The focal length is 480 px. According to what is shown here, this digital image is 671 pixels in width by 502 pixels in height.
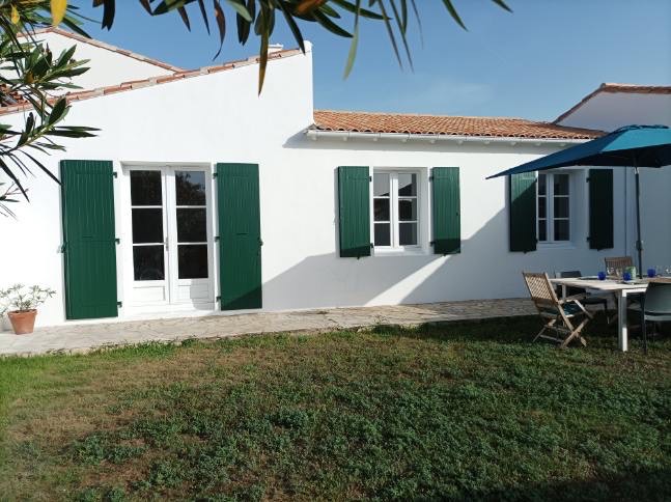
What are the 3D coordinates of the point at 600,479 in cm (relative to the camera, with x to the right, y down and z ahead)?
(144, 124, 260)

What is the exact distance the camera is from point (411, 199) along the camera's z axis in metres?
8.10

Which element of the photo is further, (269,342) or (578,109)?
(578,109)

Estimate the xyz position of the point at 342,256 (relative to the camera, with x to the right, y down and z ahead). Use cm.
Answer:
(11, 9, 752)

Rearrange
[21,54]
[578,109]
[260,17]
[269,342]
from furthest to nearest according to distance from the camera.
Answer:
[578,109]
[269,342]
[21,54]
[260,17]

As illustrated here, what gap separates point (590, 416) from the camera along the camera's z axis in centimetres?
340

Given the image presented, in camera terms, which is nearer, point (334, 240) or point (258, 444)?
point (258, 444)

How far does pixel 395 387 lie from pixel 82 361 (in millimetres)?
3315

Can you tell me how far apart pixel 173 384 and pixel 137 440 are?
1.09 meters

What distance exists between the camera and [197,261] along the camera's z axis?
7.19 metres

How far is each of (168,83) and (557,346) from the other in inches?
240

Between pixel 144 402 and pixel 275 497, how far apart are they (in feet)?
5.98

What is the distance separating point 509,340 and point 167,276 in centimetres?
476

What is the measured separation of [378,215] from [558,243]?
11.4 ft

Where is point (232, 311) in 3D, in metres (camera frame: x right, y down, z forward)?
(-1.53, 0.90, 7.15)

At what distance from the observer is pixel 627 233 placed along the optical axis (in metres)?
8.86

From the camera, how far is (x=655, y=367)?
4473 mm

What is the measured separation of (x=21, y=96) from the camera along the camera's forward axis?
101 inches

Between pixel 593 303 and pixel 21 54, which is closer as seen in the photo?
pixel 21 54

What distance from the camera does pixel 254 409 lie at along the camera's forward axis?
3.66 metres

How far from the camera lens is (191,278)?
7.16m

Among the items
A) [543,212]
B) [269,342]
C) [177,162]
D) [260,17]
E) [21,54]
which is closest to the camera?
[260,17]

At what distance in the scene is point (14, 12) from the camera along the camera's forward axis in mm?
2008
